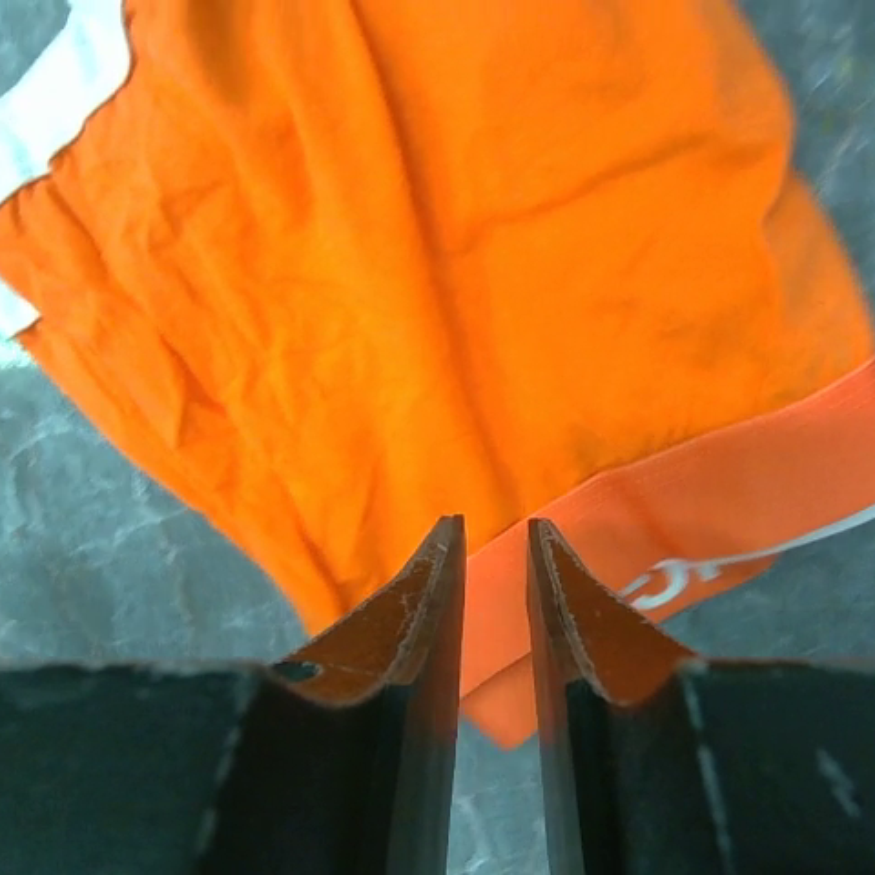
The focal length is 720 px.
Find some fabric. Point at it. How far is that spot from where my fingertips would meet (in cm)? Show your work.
Where the fingertips would meet: pixel (496, 539), depth ≈ 14.9 cm
Fabric: pixel (376, 268), depth ≈ 16.7 cm
Ahead = object depth - fingertip depth = 16.7 - 14.9 = 1.8 cm
Right of the fingertips ≈ -2.8 cm
Down from the fingertips ≈ -6.1 cm
Distance = sqrt(ahead^2 + right^2 + down^2) = sqrt(1.8^2 + (-2.8)^2 + (-6.1)^2) = 6.9 cm
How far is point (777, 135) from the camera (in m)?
0.15
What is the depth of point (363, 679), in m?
0.07
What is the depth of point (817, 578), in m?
0.19
